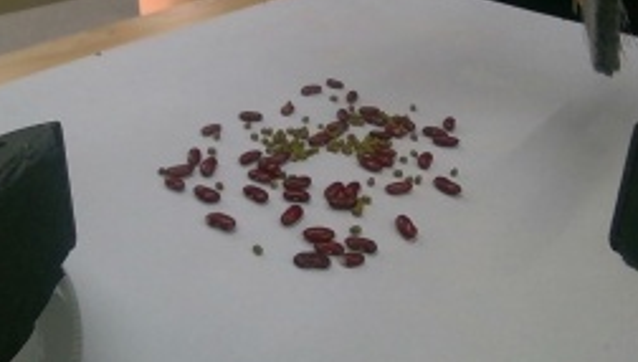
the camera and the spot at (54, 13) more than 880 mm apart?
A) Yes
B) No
A)
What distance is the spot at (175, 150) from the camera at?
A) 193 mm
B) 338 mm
B)
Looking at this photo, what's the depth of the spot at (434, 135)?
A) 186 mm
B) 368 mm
B)
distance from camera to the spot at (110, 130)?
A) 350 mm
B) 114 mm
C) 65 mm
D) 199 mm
A)
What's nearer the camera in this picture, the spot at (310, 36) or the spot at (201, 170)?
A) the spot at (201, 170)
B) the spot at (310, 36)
A)
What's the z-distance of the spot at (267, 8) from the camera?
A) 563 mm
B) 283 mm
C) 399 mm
A)
